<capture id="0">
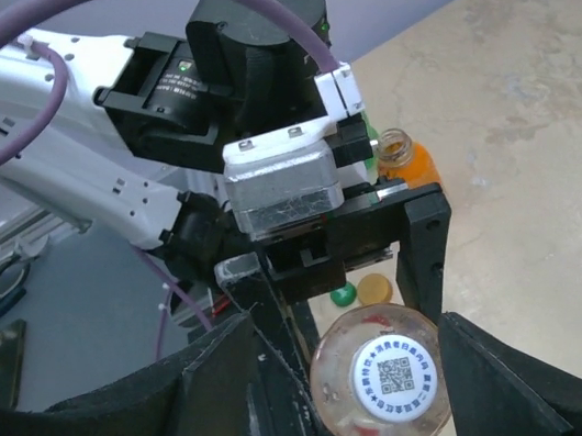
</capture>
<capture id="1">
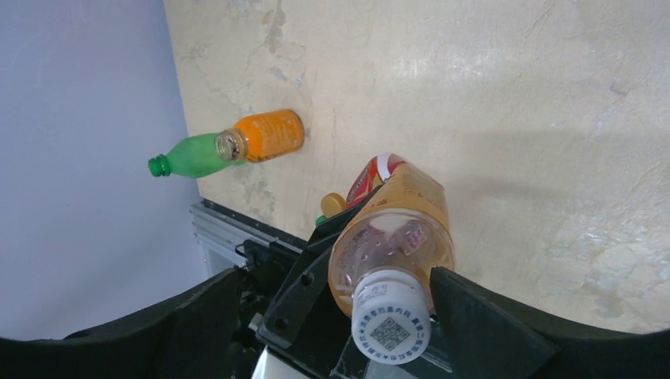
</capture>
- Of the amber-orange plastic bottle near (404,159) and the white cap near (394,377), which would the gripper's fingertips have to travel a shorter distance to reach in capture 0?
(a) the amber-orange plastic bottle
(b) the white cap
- b
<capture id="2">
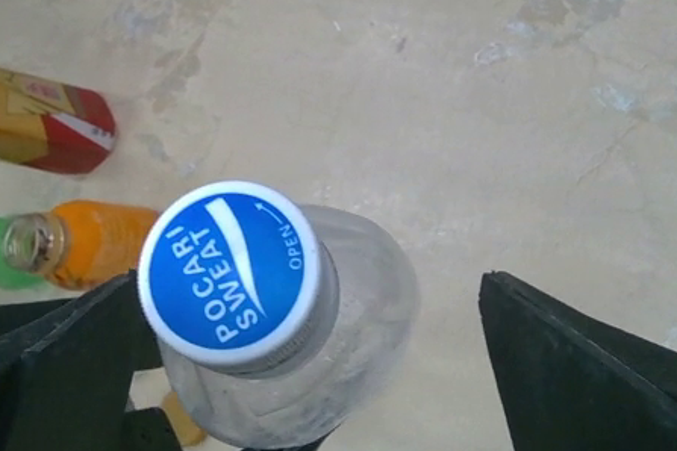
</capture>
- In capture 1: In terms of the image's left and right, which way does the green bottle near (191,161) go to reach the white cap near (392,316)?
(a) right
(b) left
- a
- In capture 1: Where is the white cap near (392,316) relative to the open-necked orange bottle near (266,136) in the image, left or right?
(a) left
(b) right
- b
